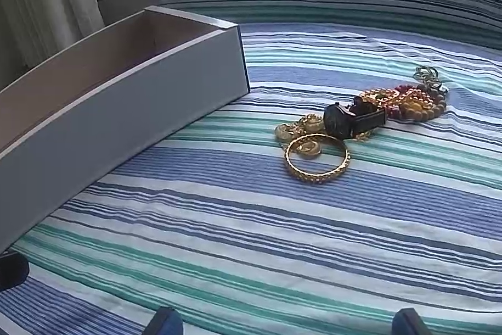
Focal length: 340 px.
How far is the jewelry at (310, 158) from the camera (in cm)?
35.0
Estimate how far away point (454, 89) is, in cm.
40.9
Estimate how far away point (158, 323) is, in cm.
10.0
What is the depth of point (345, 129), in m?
0.337
